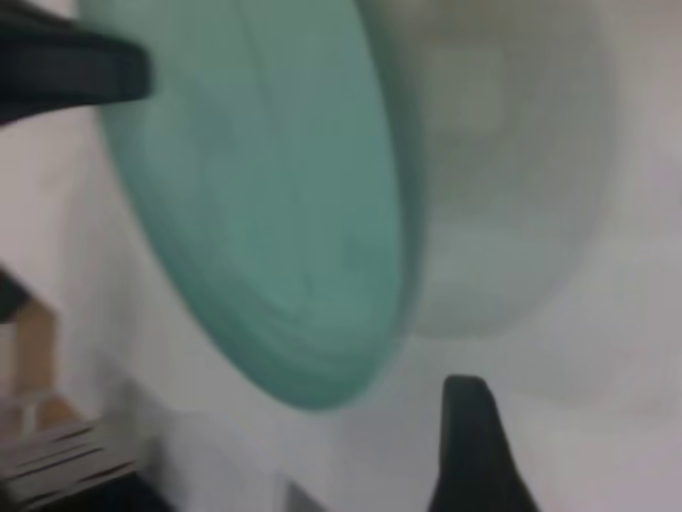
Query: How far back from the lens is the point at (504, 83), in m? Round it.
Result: 0.28 meters
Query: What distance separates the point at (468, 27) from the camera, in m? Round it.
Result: 0.29 meters
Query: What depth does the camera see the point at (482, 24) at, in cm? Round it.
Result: 29 centimeters
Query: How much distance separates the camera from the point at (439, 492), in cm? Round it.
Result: 9 centimeters
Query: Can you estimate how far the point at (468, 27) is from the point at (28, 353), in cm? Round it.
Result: 169 centimeters
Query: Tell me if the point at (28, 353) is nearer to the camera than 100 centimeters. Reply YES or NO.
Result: NO
